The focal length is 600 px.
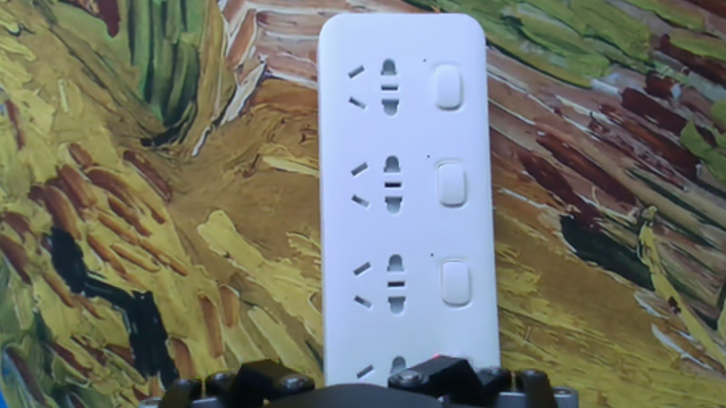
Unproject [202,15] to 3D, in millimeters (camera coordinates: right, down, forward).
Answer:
(-72, -85, 271)

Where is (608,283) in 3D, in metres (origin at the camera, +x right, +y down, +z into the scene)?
(0.117, 0.038, 0.288)

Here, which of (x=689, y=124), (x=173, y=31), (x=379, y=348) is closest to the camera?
(x=379, y=348)

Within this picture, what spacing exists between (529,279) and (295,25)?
0.527ft

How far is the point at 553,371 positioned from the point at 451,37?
0.16 meters

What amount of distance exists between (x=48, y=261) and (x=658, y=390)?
285 mm

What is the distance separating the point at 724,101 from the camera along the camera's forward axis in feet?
0.98

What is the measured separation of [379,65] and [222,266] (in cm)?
11.1

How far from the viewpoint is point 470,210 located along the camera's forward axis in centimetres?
25.3

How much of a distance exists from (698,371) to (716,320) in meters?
0.03

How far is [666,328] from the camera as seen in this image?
0.953 ft

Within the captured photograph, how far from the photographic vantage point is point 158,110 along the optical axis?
26.6 centimetres

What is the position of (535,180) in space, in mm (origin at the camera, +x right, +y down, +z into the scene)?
(82, -11, 286)

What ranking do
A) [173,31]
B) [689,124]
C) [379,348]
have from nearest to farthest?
1. [379,348]
2. [173,31]
3. [689,124]

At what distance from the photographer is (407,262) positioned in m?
0.25

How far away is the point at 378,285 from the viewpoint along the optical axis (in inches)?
9.76

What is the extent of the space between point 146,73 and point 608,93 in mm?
216

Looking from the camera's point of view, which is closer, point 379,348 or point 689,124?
point 379,348

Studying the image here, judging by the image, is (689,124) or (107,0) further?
(689,124)

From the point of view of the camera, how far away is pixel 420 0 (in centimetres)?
28.3

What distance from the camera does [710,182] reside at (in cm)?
29.6

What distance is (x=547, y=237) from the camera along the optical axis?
11.24 inches
